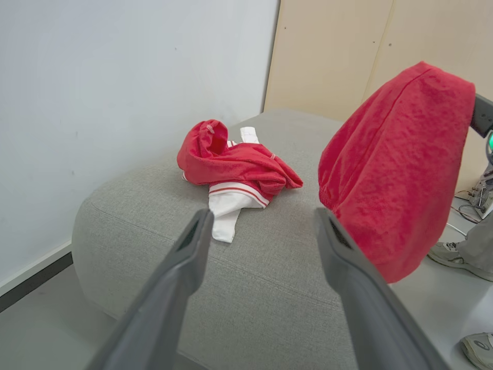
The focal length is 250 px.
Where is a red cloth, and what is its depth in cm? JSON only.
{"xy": [393, 152], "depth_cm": 21.3}
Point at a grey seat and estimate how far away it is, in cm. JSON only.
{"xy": [265, 322], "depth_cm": 33.4}
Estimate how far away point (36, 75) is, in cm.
47.5
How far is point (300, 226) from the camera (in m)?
0.403
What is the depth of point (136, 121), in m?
0.748
